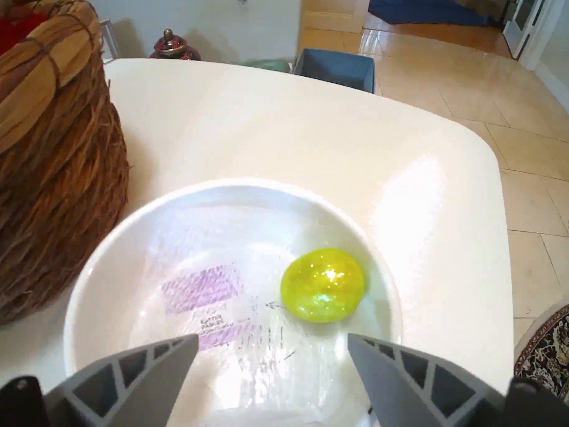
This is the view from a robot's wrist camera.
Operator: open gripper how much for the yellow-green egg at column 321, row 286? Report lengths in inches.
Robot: roughly 1.6 inches
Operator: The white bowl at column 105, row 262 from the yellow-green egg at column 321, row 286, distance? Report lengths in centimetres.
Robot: roughly 10.0 centimetres
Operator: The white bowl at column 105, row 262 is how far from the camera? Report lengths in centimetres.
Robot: roughly 13.6 centimetres
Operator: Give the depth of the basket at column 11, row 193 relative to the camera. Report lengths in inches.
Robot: roughly 4.4 inches
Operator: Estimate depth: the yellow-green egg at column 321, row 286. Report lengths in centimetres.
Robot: roughly 13.2 centimetres
